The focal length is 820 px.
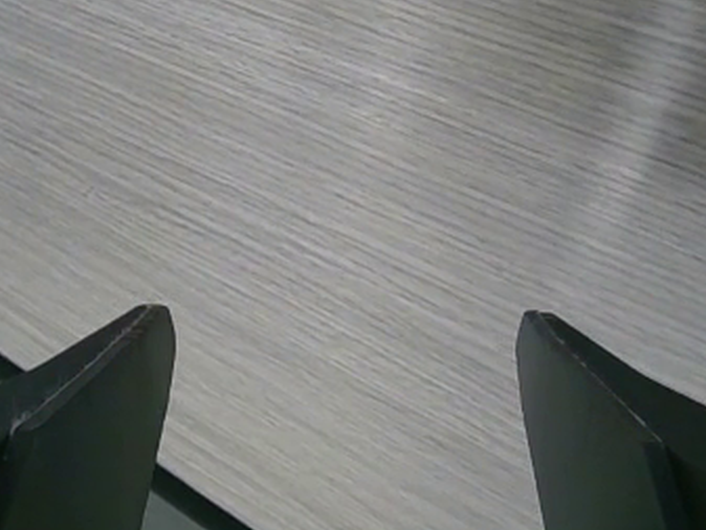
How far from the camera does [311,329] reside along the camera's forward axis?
10.16 inches

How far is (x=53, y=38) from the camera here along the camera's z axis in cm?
26.6

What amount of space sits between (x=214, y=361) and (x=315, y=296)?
6.1 centimetres

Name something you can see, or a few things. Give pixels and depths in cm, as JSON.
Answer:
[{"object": "bare table", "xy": [373, 38], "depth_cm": 20.0}]

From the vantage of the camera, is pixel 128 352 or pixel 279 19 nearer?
pixel 128 352

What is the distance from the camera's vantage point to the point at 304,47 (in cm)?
21.2

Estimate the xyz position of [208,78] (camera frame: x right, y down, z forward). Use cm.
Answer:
(-4.2, -5.4, 23.6)

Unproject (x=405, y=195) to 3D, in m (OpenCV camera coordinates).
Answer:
(0.014, -0.018, 0.216)

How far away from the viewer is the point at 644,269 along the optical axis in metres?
0.188

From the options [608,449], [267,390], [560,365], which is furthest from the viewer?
[267,390]

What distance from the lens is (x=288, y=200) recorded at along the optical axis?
23.9cm

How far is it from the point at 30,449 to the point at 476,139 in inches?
5.39

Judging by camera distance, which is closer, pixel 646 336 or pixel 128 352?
pixel 128 352

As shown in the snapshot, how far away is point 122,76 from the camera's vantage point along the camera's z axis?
255mm

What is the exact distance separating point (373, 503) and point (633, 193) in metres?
0.147

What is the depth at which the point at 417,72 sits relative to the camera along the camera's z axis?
19.8cm

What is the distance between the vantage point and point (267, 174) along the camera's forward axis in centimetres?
24.0

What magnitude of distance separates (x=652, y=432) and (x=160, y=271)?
224mm
